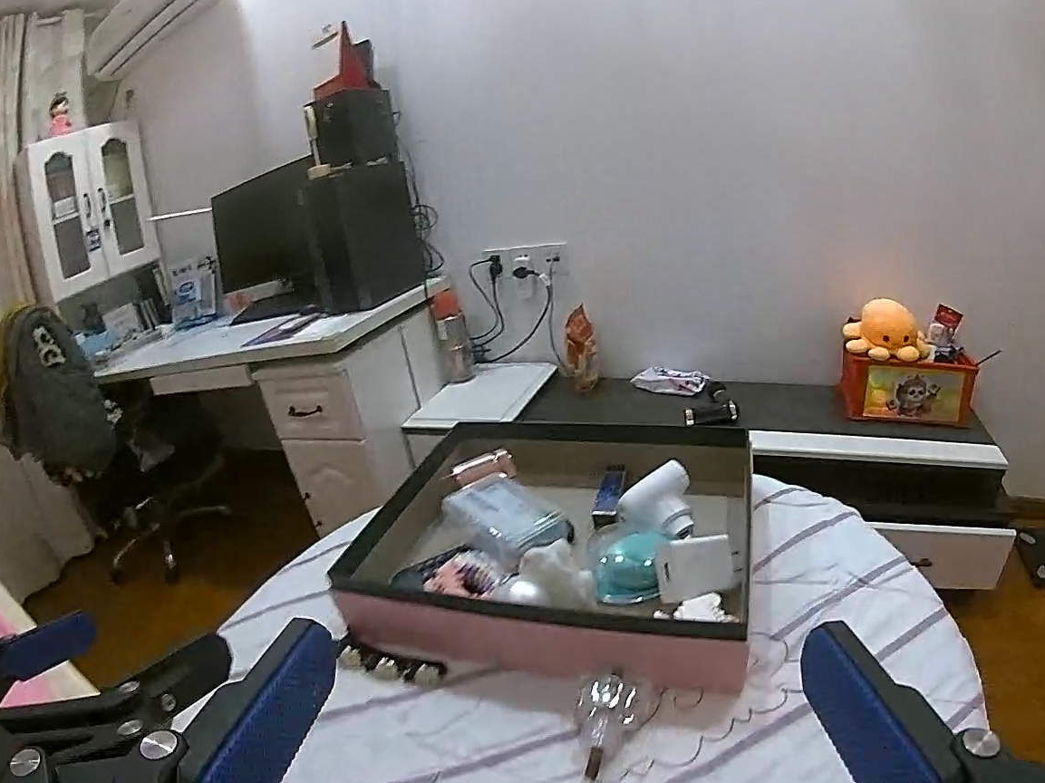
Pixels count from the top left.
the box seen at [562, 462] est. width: 30.2 centimetres
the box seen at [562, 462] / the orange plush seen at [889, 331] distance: 96.8 centimetres
